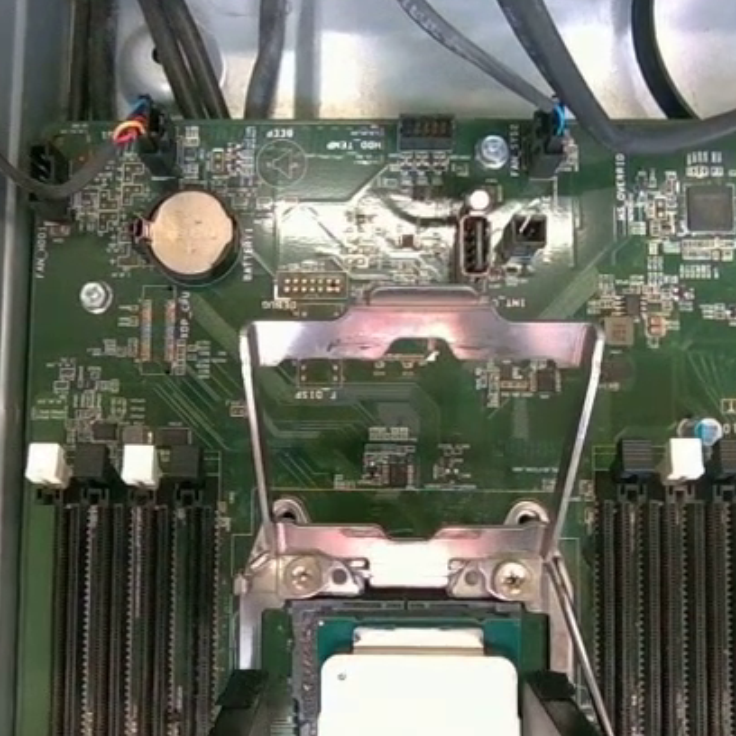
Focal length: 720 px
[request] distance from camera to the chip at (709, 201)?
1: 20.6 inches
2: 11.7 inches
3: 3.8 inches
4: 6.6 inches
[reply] 4: 6.6 inches
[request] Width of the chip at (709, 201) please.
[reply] 0.4 inches
